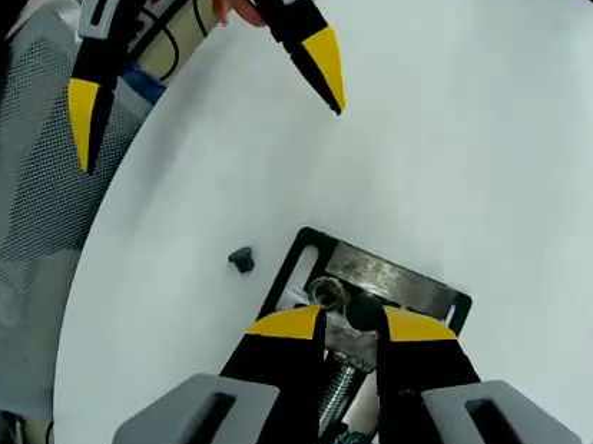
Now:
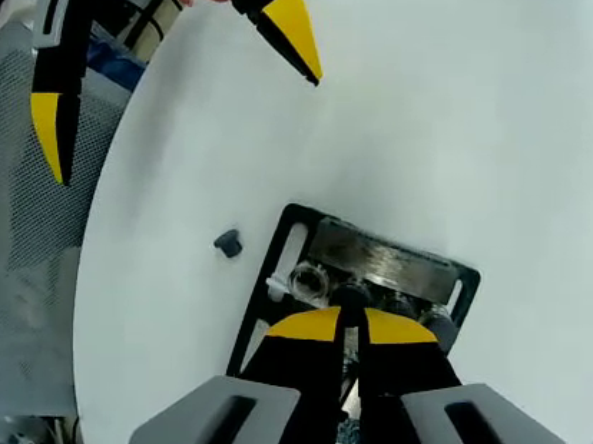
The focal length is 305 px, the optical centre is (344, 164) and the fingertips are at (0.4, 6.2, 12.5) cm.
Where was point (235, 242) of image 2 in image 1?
[249, 258]
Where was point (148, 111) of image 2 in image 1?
[166, 123]
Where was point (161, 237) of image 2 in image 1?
[170, 246]
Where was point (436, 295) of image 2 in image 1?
[437, 311]
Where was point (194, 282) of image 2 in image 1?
[199, 293]
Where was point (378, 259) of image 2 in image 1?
[388, 277]
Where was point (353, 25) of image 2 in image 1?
[369, 63]
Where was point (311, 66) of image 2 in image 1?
[337, 98]
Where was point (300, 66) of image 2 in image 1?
[327, 97]
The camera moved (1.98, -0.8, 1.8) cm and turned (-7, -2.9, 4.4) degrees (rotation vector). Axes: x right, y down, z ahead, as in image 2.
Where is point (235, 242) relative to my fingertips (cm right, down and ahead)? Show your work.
Same point in image 1: (249, 258)
Lens distortion: small
Corrected for the turn = (249, 258) rotated by (7, 2.9, -4.4) degrees = (274, 224)
Shift in x = 274 - 235 = 39 px
Pixels from centre = 274 - 344 = -70 px
Depth = (focal length * move right - pixels from centre * move ahead) / shift = (305 * 1.98 - (-70) * 1.8) / 39 = (603.9 - (-126)) / 39 = 729.9 / 39 = 18.7 cm
Right of the camera ≈ -7.1 cm
Down from the camera ≈ 5.2 cm
Offset = (right, down, depth) - fingertips = (-7.1, 5.2, 18.7) - (0.4, 6.2, 12.5) = (-7.5, -1.0, 6.2) cm
Between the fingers? no
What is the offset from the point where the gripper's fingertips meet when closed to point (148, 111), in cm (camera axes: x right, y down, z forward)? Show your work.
Same point in image 1: (166, 123)
Lens distortion: too large to triangulate
Depth by eye ≈ 22.4 cm
Right of the camera ≈ -17.2 cm
Down from the camera ≈ -4.7 cm
Offset = (right, down, depth) - fingertips = (-17.2, -4.7, 22.4) - (0.4, 6.2, 12.5) = (-17.6, -10.9, 9.9) cm
Between the fingers? no
